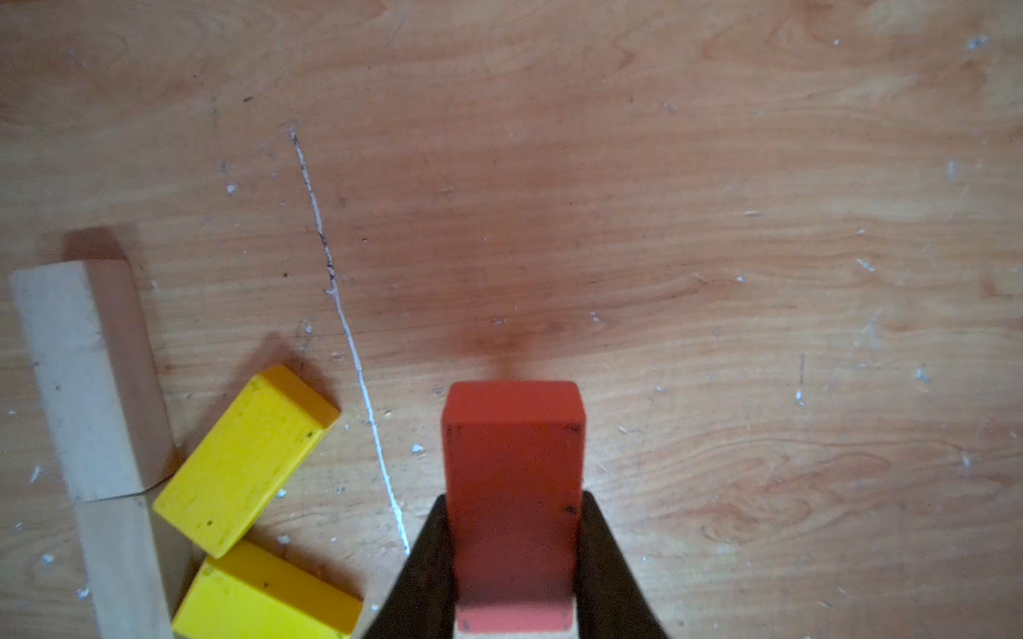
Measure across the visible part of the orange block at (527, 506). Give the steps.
Actual size ≈ 3.0 cm
Endpoints: (447, 506), (581, 506)
Apparent size = 581 − 447 = 134 px
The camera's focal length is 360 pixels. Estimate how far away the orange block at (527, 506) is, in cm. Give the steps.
Depth = focal length × actual size ÷ apparent size = 360 × 3.0 ÷ 134 = 8.1 cm
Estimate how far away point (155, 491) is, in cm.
12.8
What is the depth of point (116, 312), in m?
0.122
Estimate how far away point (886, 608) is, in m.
0.154
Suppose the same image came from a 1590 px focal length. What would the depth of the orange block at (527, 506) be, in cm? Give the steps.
Depth = focal length × actual size ÷ apparent size = 1590 × 3.0 ÷ 134 = 35.6 cm
